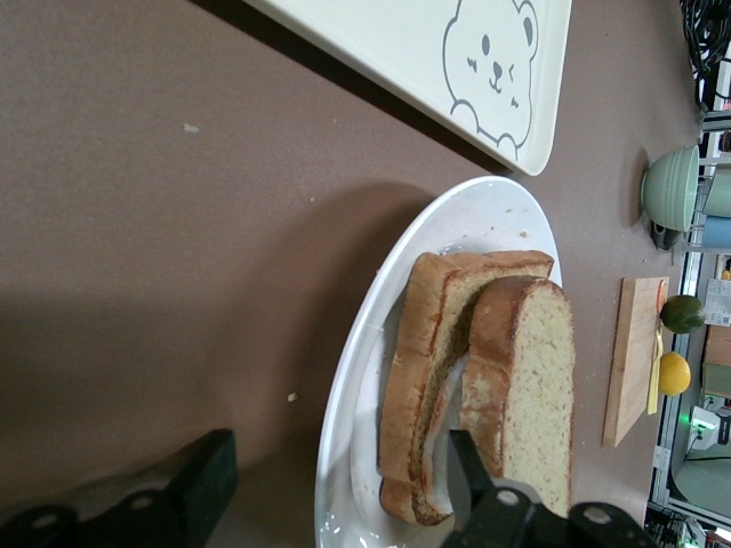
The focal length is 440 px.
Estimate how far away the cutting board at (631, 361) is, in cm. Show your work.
Real span ~ 24.3 cm
Endpoints: (618, 443), (645, 279)
Span in the image = sqrt((645 - 618)**2 + (443 - 279)**2) = 166 px
Depth = focal length * real span / span in the image = 440 * 24.3 / 166 = 64.4 cm
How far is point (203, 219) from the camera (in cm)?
13.4
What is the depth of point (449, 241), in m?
0.20
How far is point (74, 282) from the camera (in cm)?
11.0
